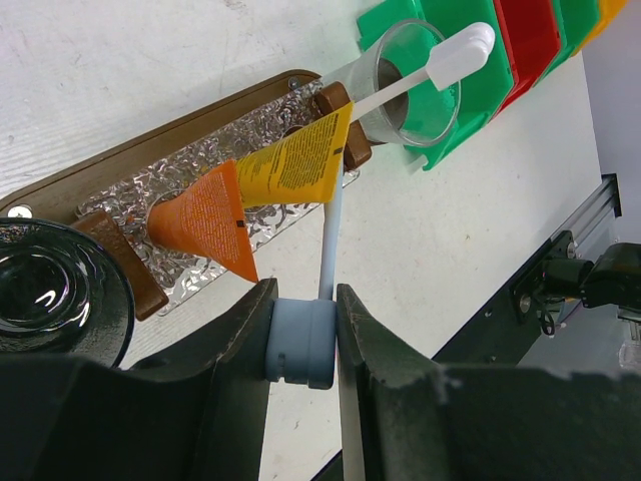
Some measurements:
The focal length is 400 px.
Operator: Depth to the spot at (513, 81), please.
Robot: 43cm
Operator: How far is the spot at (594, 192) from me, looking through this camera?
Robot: 74cm
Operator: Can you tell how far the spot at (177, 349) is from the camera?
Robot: 8cm
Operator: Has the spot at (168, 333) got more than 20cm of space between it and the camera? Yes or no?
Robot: yes
